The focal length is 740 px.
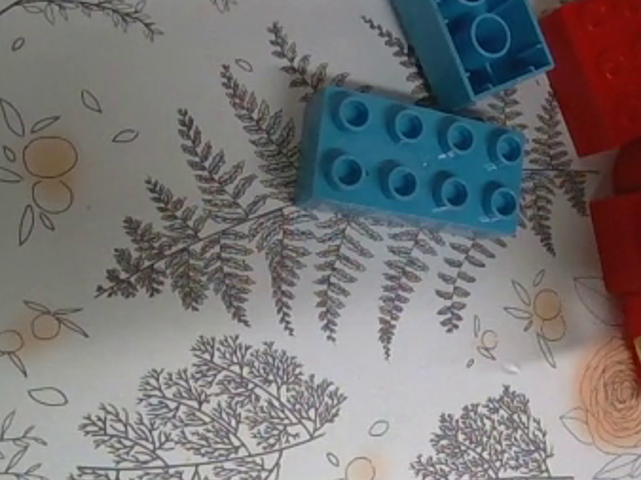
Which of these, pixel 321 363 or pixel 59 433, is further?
pixel 321 363

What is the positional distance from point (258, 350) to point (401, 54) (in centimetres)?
10.0

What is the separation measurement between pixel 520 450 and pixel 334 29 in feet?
0.472

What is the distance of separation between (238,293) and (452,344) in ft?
0.225

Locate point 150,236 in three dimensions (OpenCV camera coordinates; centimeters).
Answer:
(-4.5, -0.1, 20.3)

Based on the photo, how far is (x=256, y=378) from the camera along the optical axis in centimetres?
20.8

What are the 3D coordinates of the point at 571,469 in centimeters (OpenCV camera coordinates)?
(8.3, 7.6, 23.7)

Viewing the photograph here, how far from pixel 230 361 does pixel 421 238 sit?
6.9 centimetres

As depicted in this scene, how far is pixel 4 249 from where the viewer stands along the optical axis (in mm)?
192

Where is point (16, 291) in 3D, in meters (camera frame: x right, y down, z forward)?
(-0.076, 0.013, 0.192)

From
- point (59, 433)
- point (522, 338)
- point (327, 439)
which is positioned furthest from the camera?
point (522, 338)

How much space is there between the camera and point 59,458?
7.53 inches

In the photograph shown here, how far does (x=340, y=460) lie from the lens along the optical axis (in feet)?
0.700

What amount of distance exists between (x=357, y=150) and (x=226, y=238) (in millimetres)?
44

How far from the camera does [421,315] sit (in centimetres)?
22.5

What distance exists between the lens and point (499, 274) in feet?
0.767

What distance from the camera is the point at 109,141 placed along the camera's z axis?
0.661 feet

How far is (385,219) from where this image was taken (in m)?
0.218

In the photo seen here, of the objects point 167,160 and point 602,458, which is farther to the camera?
point 602,458

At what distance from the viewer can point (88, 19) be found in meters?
0.202

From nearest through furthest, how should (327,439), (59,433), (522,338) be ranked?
(59,433)
(327,439)
(522,338)

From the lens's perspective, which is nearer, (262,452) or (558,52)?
(262,452)

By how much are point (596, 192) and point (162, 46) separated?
5.84 inches
